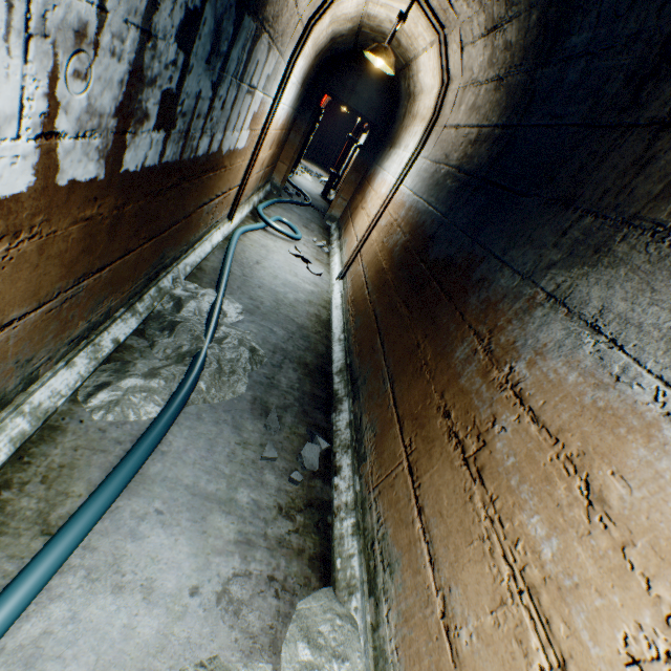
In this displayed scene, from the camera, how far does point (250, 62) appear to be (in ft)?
7.54

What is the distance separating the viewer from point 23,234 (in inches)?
39.7

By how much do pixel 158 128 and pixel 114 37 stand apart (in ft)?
1.74

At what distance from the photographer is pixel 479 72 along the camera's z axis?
112 inches

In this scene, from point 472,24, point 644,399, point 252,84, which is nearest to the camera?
point 644,399

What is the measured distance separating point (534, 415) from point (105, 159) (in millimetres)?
1793

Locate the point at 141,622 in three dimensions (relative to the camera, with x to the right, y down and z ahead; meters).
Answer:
(-0.70, 1.03, 1.21)

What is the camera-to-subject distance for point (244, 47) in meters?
2.07

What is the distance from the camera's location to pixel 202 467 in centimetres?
177

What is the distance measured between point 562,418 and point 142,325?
244 cm

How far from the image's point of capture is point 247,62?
226cm

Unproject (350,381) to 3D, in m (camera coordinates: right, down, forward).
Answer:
(0.13, 0.38, 2.83)

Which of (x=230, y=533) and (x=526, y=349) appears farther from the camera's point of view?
(x=230, y=533)

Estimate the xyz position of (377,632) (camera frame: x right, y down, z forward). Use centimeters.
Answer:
(17, 122, 138)

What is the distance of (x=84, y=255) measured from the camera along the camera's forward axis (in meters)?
1.39

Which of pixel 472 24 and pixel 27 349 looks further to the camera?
pixel 472 24

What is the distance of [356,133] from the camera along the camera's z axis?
9.63 metres

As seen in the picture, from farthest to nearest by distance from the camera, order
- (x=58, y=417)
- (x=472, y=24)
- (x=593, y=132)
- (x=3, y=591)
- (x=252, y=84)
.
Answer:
(x=472, y=24), (x=252, y=84), (x=58, y=417), (x=593, y=132), (x=3, y=591)

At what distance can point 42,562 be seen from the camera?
1.13m

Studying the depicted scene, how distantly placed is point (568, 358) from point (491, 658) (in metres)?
0.94

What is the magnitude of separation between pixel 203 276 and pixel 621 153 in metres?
3.08

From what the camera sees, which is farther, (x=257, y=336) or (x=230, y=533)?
(x=257, y=336)

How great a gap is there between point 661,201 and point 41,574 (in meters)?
2.38
